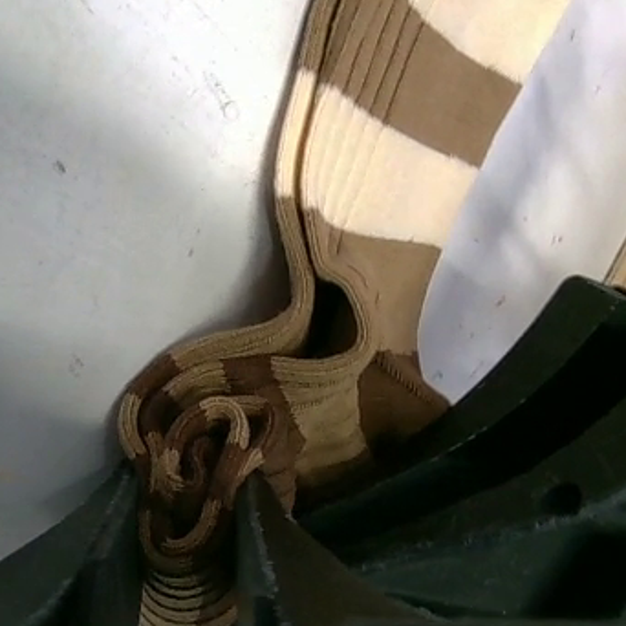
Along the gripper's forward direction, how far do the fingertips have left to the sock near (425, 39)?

7.6 centimeters more.

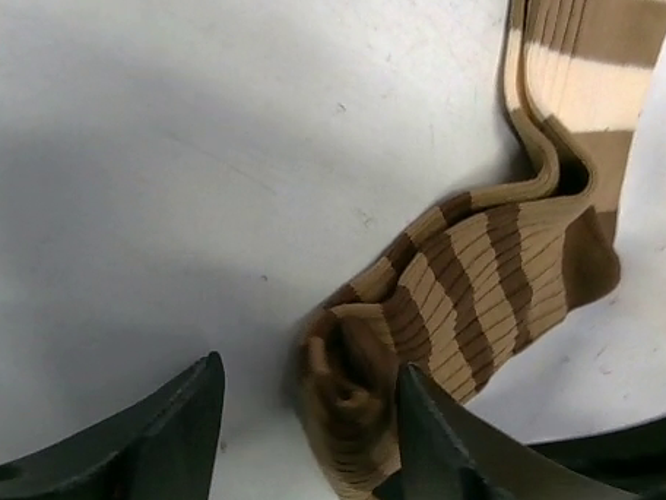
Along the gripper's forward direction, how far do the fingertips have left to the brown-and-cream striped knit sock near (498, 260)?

5.5 centimeters more.

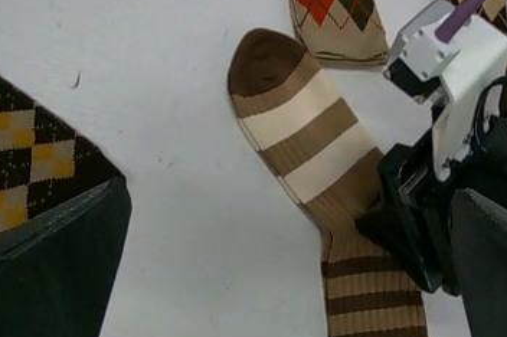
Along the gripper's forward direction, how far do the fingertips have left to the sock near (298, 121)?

18.3 centimeters more.

